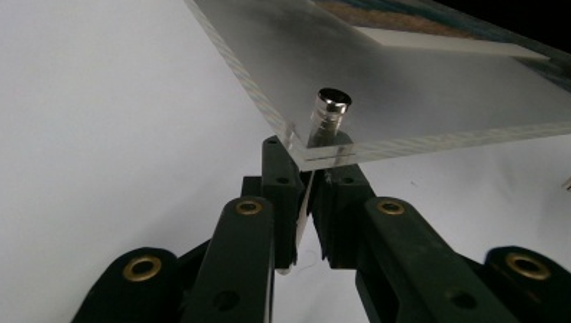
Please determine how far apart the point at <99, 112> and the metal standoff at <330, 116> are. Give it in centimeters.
14.6 centimeters

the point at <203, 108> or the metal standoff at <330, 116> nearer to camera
The metal standoff at <330, 116>

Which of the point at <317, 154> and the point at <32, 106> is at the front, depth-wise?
The point at <317, 154>

